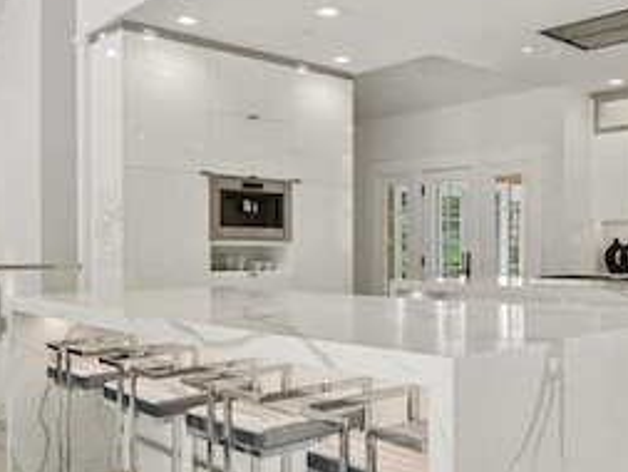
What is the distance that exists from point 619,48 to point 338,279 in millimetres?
2804

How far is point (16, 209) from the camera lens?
666 cm

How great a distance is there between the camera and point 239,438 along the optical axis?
6.99 feet

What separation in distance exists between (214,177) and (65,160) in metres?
1.53

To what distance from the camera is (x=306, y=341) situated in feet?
6.14

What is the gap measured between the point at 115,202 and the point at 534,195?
4134mm

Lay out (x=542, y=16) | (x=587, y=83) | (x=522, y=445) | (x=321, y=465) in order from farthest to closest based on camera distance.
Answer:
(x=587, y=83), (x=542, y=16), (x=321, y=465), (x=522, y=445)

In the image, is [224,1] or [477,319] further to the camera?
[224,1]

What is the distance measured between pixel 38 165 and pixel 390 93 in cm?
369

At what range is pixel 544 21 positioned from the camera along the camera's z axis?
4.67 metres

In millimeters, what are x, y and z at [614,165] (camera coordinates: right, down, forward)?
(2731, -640, 6479)

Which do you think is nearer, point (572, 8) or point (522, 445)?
point (522, 445)

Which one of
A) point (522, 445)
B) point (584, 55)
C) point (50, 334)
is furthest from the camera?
point (584, 55)

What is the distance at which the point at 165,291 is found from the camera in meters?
3.80

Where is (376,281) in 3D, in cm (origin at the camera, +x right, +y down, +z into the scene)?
(77, 55, 877)

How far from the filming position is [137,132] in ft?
16.7

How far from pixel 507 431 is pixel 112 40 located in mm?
4294

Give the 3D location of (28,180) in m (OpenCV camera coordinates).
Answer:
(-2.33, -0.46, 6.41)

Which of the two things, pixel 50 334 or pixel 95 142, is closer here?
pixel 50 334

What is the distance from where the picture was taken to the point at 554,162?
7068 mm

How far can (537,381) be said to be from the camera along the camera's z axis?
1635 mm

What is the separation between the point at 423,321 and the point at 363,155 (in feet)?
23.2

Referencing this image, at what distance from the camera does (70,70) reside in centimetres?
631
